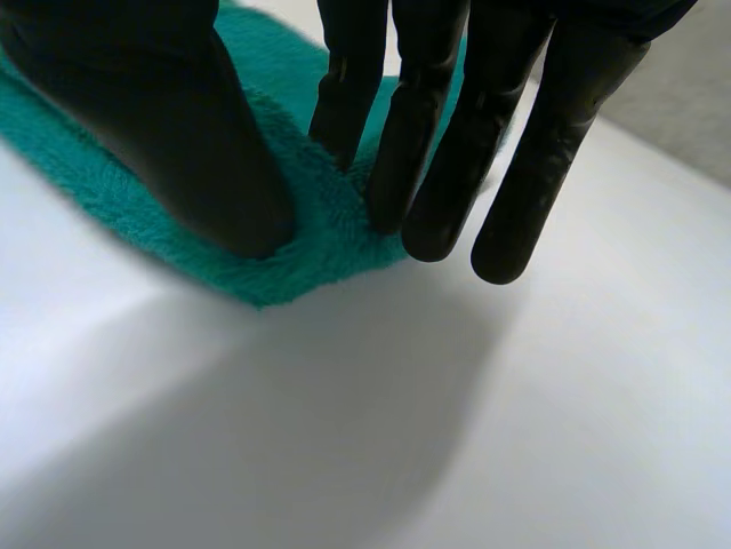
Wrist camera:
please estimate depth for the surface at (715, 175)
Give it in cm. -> 53.2 cm
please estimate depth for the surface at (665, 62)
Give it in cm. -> 52.2 cm
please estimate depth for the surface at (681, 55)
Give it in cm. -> 51.2 cm
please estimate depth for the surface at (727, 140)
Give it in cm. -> 51.4 cm
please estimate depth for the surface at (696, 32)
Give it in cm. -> 49.8 cm
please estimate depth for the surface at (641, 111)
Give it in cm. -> 55.2 cm
